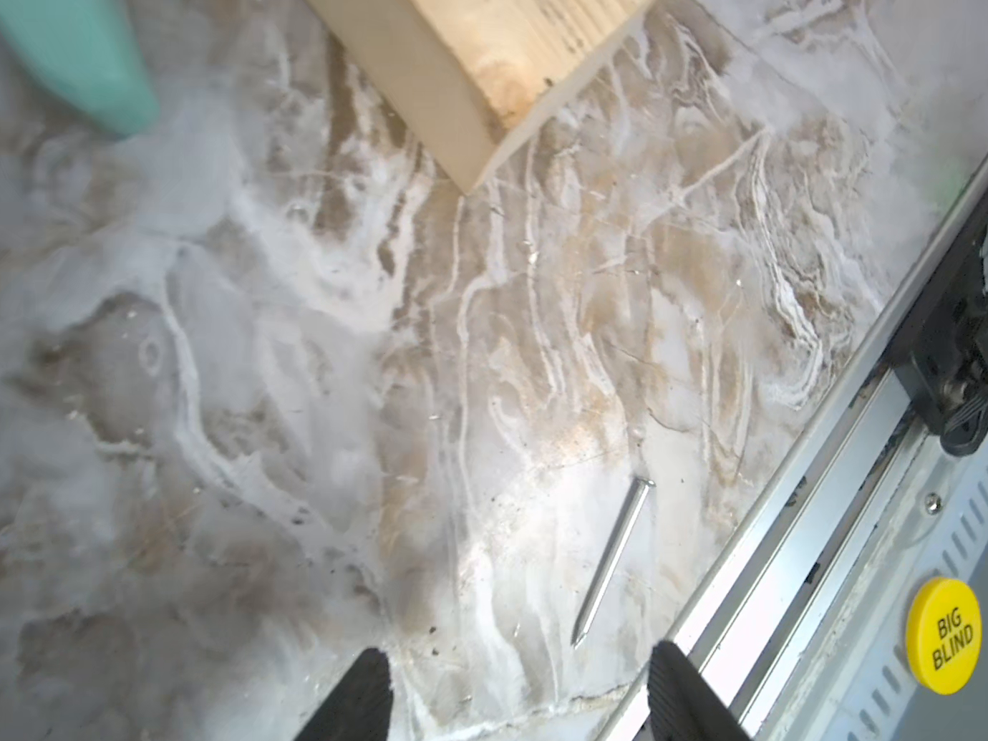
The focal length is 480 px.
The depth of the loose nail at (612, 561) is 6.7 inches.
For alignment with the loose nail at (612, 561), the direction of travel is right.
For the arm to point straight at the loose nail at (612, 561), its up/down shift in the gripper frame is 1.5 inches down.
